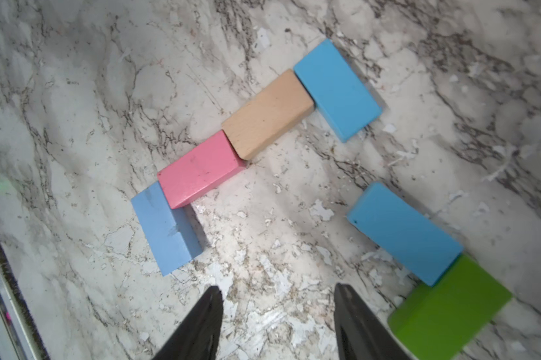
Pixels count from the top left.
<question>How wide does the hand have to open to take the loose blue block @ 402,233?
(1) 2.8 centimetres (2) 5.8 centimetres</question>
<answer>1</answer>
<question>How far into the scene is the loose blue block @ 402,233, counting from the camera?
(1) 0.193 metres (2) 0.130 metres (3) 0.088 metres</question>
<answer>2</answer>
